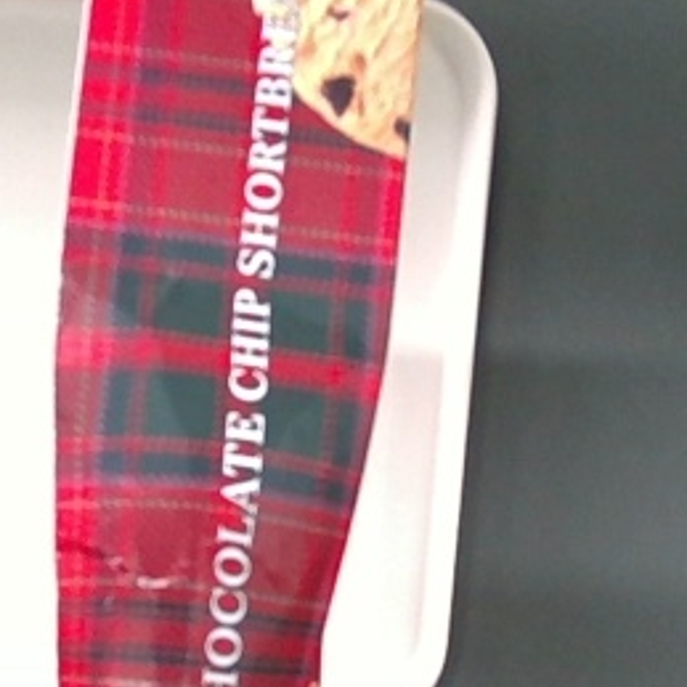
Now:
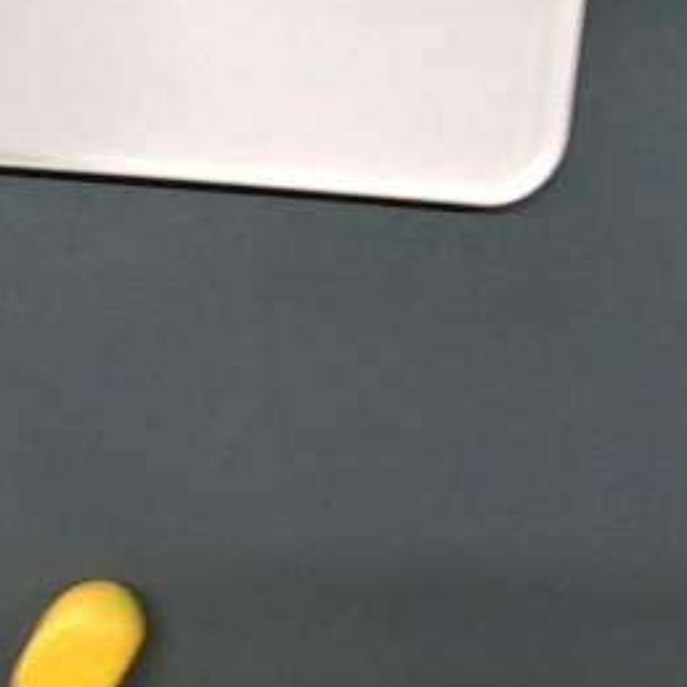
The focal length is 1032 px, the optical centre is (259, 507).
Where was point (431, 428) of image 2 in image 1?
out of view
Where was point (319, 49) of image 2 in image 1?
hidden
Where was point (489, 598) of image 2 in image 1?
out of view
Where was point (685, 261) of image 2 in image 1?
out of view
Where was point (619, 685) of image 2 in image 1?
out of view
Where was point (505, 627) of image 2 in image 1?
out of view
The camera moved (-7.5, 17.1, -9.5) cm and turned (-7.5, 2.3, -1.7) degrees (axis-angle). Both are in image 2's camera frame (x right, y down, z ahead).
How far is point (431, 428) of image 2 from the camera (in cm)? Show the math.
In image 1: out of view, so can't triangulate
Estimated depth ≈ 51.9 cm
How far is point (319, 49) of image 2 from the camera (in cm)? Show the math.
In image 1: hidden, so can't triangulate
Estimated depth ≈ 48.3 cm
